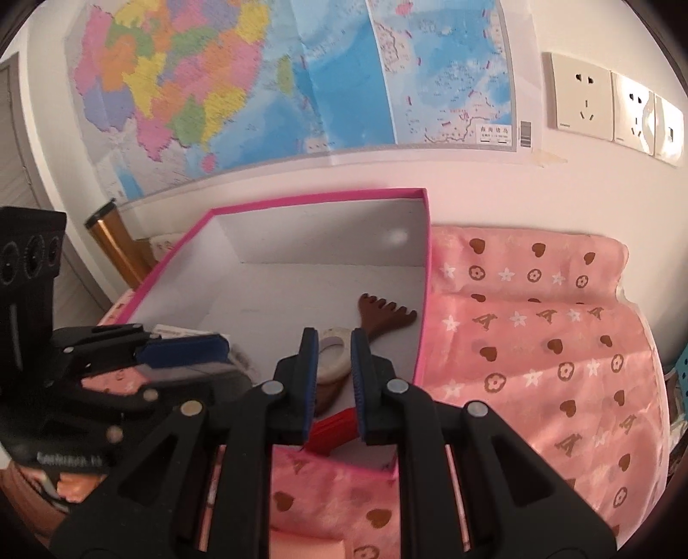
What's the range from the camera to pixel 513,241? 24.6cm
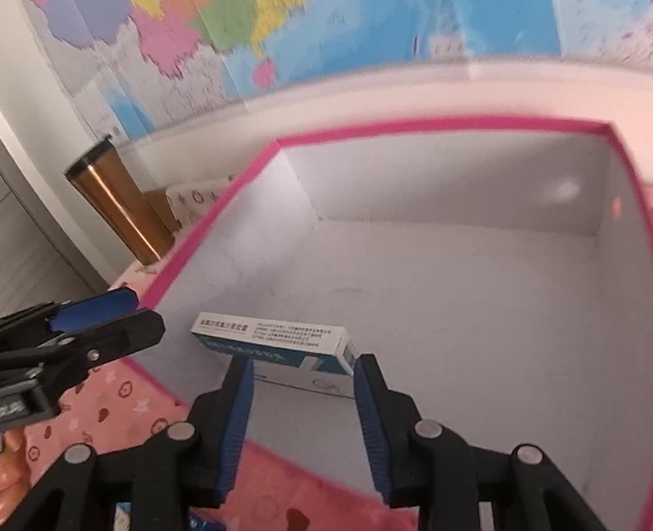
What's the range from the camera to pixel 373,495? 17.5cm
